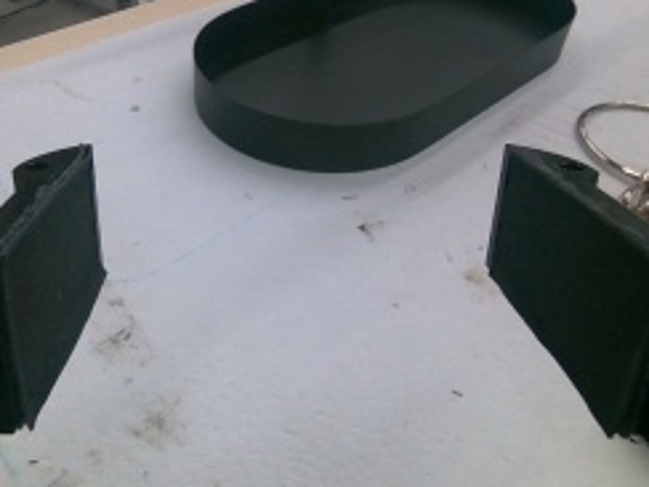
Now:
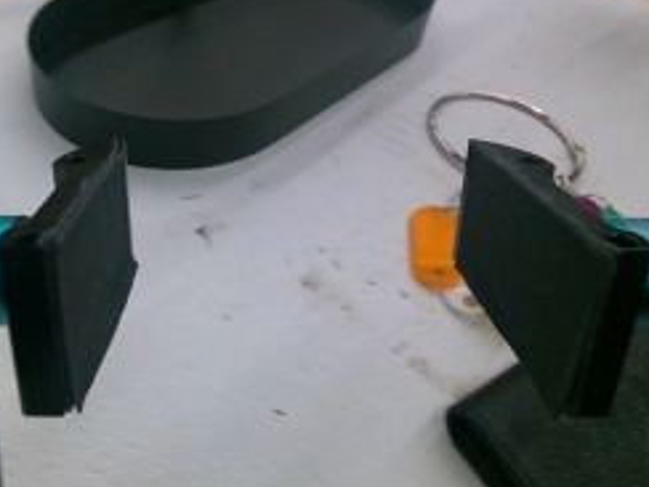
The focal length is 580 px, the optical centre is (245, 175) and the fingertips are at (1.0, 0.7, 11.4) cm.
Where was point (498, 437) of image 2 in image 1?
out of view
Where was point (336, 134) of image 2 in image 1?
[483, 142]
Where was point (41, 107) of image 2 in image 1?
[204, 118]
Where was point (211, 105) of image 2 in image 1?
[358, 115]
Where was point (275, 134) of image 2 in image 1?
[424, 141]
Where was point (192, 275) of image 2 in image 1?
[359, 267]
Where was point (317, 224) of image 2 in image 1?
[474, 224]
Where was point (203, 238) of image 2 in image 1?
[366, 234]
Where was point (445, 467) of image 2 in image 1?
[635, 457]
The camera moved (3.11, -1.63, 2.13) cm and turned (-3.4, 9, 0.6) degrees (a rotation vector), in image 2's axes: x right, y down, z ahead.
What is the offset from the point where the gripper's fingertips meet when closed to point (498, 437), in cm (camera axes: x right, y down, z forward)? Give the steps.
In image 1: out of view, so can't triangulate
Depth by eye ≈ 18.5 cm
Right of the camera = (x - centre x) * depth / focal length = (498 - 245) * 18.5 / 580 = 8.1 cm
Down from the camera = (y - centre y) * depth / focal length = (437 - 175) * 18.5 / 580 = 8.4 cm
Offset = (right, down, depth) - fingertips = (8.1, 8.4, 18.5) - (1.0, 0.7, 11.4) = (7.1, 7.7, 7.1) cm
Would the fingertips close on that exact spot? no
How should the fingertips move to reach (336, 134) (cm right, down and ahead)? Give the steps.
In image 1: (483, 142)
Lens distortion: small
Corrected for the turn = (483, 142) rotated by (3.4, -9, -0.6) degrees = (383, 108)
Disparity in x = 383 - 336 = 47 px
Pixels from centre = 383 - 245 = 138 px
Depth = (focal length * move right - pixels from centre * move ahead) / disparity = (580 * 3.11 - 138 * 2.13) / 47 = (1803.8 - 293.94) / 47 = 1509.86 / 47 = 32.1 cm
Right of the camera = (x - centre x) * depth / focal length = (336 - 245) * 32.1 / 580 = 5.0 cm
Down from the camera = (y - centre y) * depth / focal length = (134 - 175) * 32.1 / 580 = -2.3 cm
Offset = (right, down, depth) - fingertips = (5.0, -2.3, 32.1) - (1.0, 0.7, 11.4) = (4.0, -3.0, 20.7) cm
Would the fingertips close on that exact spot? no
